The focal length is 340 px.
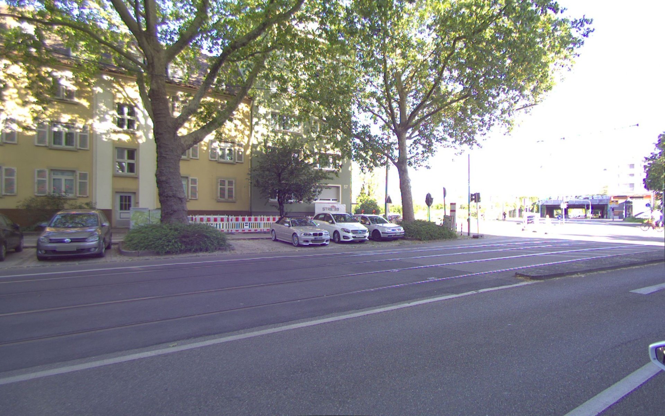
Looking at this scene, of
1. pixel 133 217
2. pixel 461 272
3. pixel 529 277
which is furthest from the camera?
pixel 133 217

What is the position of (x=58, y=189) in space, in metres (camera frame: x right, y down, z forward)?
(-17.59, -1.29, 21.64)

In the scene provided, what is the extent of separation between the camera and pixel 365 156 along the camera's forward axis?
22255 millimetres

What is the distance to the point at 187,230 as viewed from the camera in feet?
43.9

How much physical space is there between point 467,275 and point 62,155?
2488cm

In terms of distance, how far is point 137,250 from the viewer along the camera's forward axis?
39.7ft

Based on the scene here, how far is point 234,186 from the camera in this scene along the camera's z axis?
1078 inches

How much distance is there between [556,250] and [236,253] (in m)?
11.9

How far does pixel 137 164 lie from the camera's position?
23548 millimetres

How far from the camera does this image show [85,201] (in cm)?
2083

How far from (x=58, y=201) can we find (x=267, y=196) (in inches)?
537

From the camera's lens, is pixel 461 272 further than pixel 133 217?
No

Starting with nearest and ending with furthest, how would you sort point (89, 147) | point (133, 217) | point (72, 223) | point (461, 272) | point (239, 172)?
point (461, 272)
point (72, 223)
point (133, 217)
point (89, 147)
point (239, 172)

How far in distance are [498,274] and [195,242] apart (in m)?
10.6

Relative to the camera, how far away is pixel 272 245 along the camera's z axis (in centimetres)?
1550

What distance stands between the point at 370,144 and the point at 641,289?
15.0m

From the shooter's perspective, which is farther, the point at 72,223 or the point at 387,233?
the point at 387,233

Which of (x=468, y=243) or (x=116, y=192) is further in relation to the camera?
(x=116, y=192)

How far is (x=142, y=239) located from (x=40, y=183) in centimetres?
1404

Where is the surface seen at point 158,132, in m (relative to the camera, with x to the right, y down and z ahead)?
(-7.19, -3.07, 13.92)

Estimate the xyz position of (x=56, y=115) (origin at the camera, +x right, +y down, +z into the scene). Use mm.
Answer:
(-17406, -5704, 21322)

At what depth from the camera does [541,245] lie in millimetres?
14528

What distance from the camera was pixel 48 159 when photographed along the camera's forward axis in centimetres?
2110
